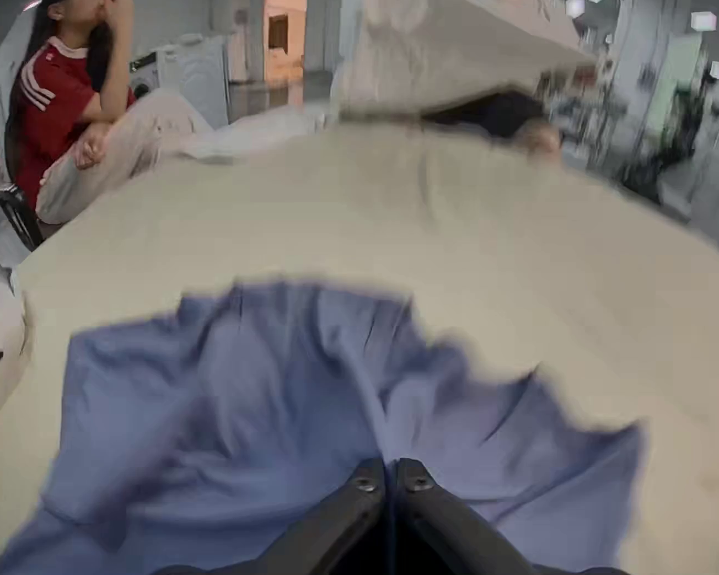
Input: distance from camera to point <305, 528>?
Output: 62 millimetres
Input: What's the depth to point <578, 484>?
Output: 130 millimetres
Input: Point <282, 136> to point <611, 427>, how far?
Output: 794 millimetres
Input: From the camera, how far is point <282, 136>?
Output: 684 millimetres
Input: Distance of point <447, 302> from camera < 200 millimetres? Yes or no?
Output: no
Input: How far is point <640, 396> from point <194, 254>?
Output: 504 millimetres
